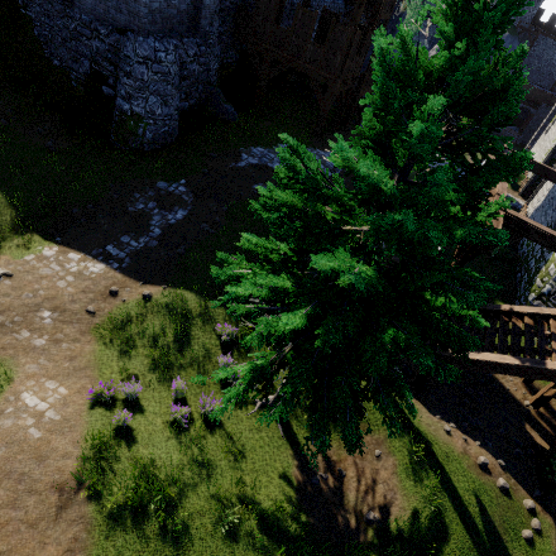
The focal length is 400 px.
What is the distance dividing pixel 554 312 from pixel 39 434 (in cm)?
1574

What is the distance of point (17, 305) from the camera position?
1278cm

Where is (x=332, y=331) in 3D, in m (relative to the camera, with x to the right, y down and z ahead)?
(0.83, 0.82, 5.94)

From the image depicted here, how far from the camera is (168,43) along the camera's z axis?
1779 centimetres

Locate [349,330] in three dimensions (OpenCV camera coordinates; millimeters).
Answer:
(1109, 824, 6098)

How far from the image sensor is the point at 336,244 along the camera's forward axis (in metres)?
7.95

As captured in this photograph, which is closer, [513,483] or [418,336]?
[418,336]

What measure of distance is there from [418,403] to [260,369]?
7758 millimetres

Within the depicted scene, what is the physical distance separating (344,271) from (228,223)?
1057 cm

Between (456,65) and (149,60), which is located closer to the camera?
(456,65)

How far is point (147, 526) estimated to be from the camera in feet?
27.3

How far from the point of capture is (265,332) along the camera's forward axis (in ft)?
21.4

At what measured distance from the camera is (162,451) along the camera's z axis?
32.2 ft

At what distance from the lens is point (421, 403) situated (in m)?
12.8

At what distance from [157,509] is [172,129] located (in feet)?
51.0

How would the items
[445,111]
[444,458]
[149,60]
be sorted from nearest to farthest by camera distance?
[445,111], [444,458], [149,60]

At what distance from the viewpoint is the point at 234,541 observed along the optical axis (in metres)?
8.61

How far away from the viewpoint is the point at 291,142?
649 centimetres

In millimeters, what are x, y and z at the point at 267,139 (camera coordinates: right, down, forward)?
(-445, -6589, 20069)

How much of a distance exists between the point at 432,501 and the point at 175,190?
14.4 m

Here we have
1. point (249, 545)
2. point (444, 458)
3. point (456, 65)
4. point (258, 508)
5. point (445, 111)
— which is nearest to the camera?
point (456, 65)

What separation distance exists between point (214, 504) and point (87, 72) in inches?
724

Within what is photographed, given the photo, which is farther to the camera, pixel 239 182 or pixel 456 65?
pixel 239 182
